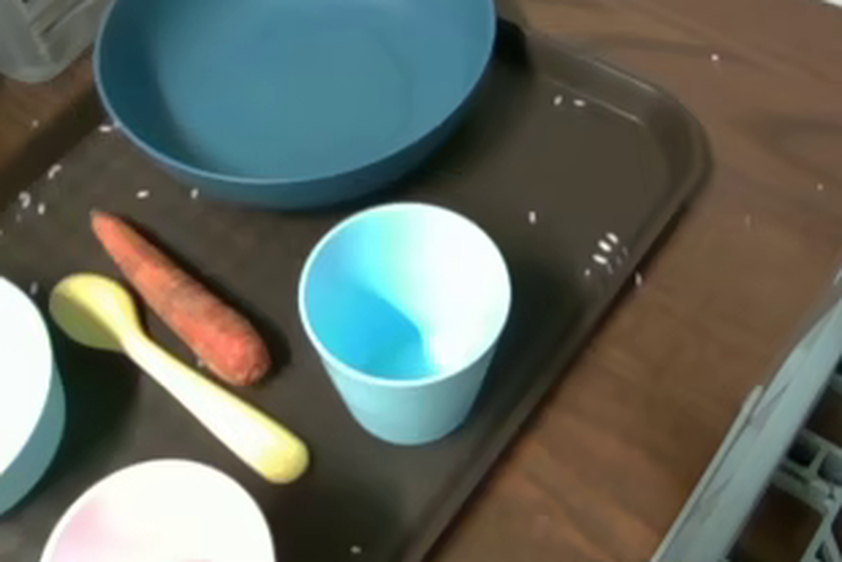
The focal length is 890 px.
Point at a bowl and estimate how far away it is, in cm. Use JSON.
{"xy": [300, 31], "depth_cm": 49.5}
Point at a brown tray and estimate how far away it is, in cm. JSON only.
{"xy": [571, 166], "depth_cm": 44.3}
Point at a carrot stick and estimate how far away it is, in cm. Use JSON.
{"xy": [207, 324], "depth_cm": 38.6}
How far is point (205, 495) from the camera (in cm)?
29.9
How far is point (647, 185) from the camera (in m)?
0.43
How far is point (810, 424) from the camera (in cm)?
35.9
